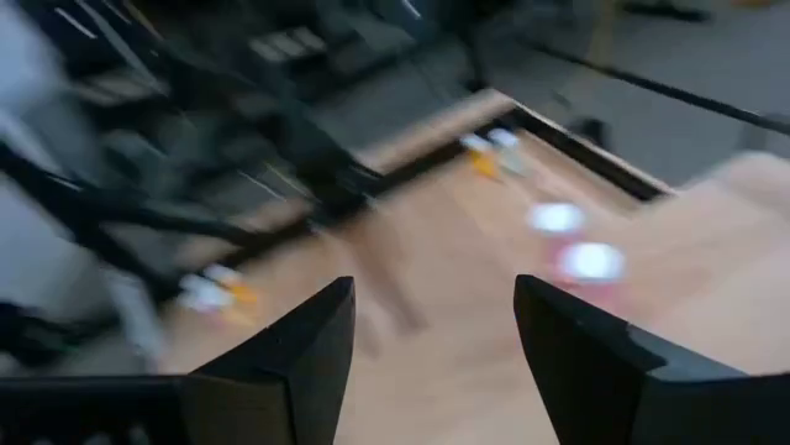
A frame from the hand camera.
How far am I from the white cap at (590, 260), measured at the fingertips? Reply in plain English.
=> The straight-line distance between the gripper tips and the white cap at (590, 260) is 15.3 centimetres.
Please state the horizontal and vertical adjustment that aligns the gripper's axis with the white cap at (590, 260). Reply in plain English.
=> To line the gripper up with the white cap at (590, 260) in its own frame, it should move 9.7 centimetres to the right and 4.5 centimetres down.
